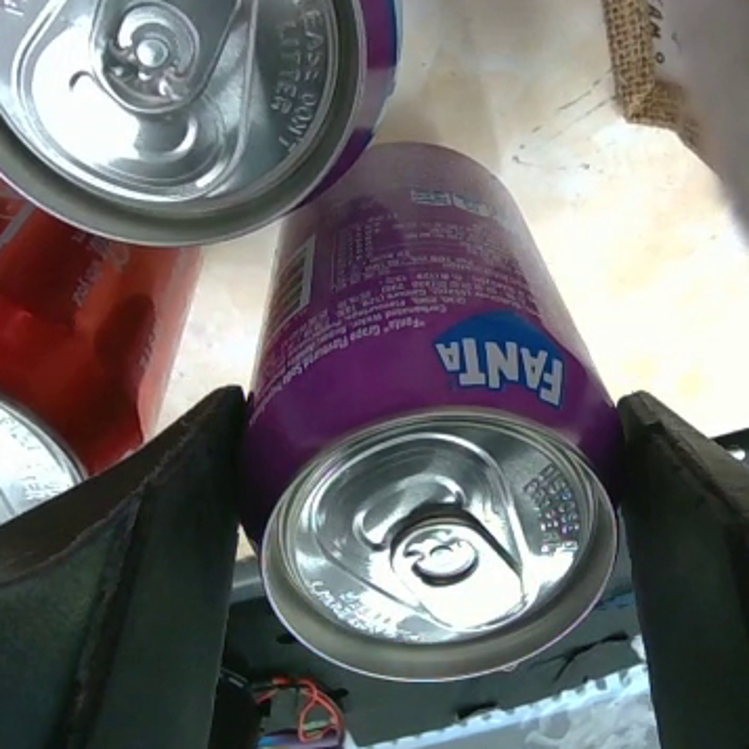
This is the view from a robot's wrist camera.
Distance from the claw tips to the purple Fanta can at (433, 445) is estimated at 34 millimetres.
